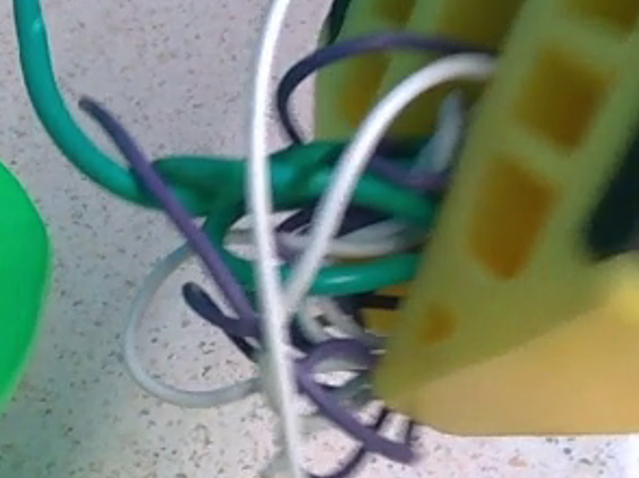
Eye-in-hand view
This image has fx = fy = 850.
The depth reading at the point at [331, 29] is 11 centimetres.
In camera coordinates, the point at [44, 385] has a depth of 28 centimetres.
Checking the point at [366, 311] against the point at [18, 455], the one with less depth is the point at [366, 311].
